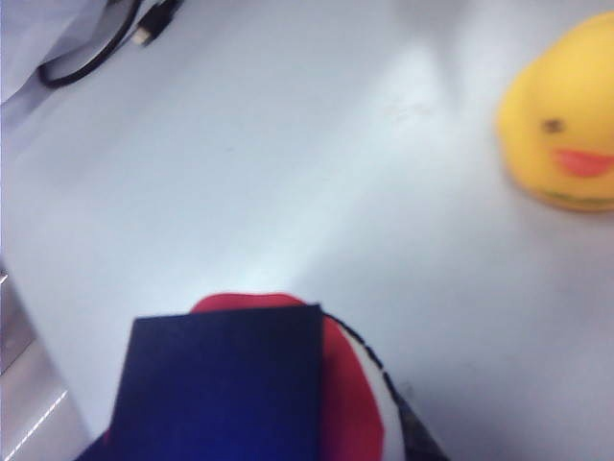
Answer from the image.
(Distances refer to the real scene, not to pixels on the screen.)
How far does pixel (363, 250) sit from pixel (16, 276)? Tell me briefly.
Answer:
About 16.0 cm apart.
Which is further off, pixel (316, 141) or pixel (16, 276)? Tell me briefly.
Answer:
Pixel (16, 276) is the more distant one.
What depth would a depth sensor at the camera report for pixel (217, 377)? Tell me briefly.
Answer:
It's about 6.4 cm away.
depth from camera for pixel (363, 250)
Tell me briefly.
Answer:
The depth is 13.4 cm.
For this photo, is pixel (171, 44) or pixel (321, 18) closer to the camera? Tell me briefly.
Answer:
Pixel (321, 18), it seems.
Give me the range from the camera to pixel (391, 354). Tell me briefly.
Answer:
I'd say 11.6 cm.
